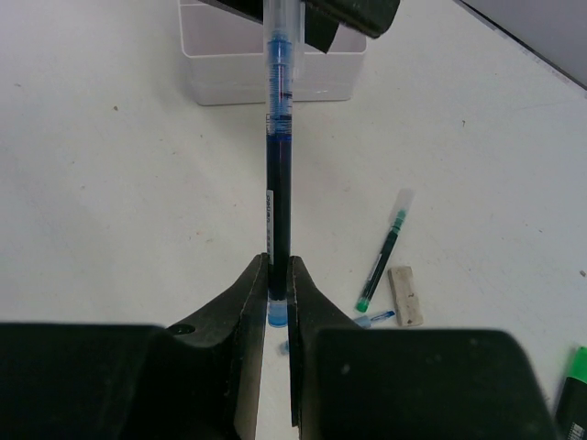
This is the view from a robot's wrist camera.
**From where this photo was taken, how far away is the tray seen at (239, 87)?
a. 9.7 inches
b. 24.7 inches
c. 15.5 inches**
c

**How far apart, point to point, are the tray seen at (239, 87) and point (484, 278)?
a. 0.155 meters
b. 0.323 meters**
b

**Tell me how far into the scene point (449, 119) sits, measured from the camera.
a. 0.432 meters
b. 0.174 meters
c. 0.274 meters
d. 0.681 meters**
a

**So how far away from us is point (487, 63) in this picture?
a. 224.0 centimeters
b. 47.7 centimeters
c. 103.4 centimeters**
b

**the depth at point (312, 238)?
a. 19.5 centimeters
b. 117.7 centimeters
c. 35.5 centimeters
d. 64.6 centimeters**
c

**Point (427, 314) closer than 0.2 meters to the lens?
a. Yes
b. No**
b

